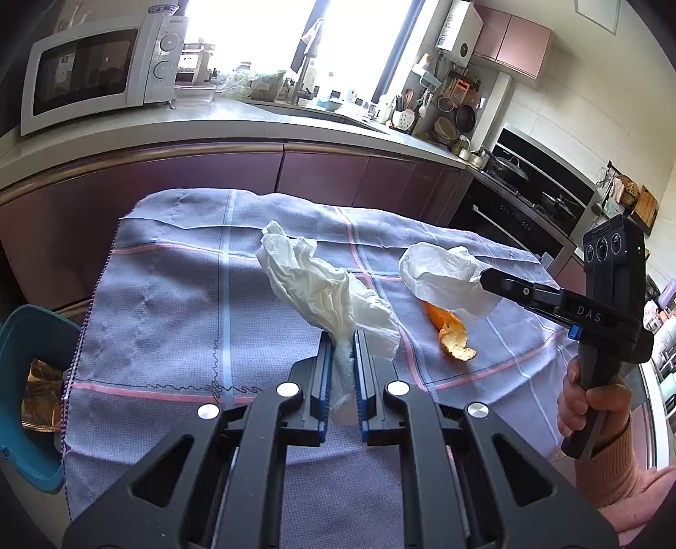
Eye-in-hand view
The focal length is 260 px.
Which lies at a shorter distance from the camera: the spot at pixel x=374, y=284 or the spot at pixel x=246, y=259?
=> The spot at pixel x=246, y=259
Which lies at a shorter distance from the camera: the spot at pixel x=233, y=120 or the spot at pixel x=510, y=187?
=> The spot at pixel x=233, y=120
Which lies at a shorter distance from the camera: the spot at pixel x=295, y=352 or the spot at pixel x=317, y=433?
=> The spot at pixel x=317, y=433
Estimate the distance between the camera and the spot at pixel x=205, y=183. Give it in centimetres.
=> 48.5 centimeters
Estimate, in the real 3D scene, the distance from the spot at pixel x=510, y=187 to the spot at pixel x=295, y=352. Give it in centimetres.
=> 180.4 centimeters
